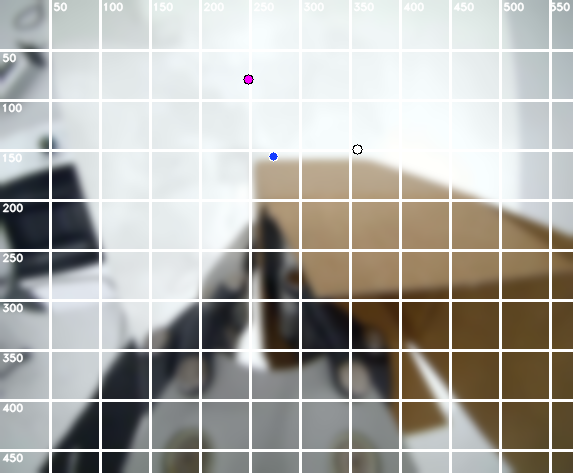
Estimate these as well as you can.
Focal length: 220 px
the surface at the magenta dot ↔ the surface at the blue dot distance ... 0.093 metres
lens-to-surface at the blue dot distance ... 0.267 metres
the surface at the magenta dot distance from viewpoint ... 0.249 metres
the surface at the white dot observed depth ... 0.267 metres
